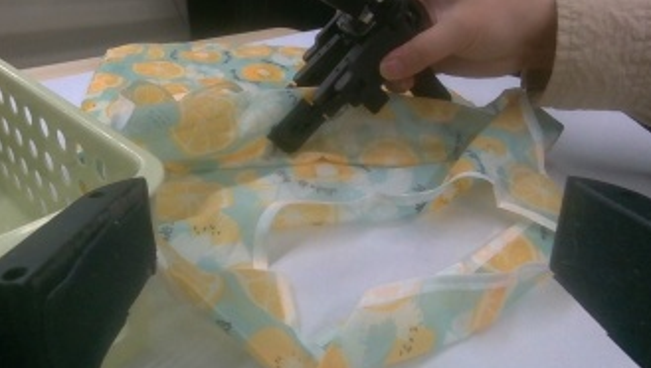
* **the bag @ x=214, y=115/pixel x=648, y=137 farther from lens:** pixel x=648, y=137
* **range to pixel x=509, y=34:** 28.8 centimetres
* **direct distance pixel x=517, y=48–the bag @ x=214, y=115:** 21.1 centimetres
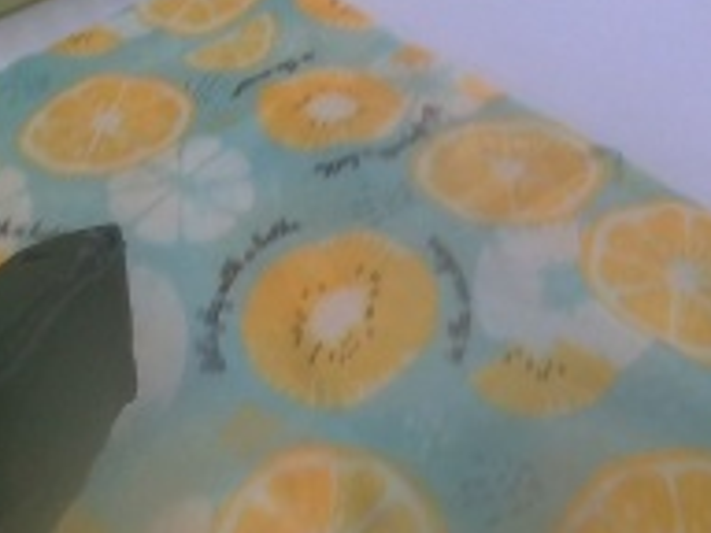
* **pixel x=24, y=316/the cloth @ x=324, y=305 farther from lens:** the cloth @ x=324, y=305
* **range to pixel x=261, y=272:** 20.9 centimetres
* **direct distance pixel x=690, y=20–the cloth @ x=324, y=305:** 17.7 centimetres
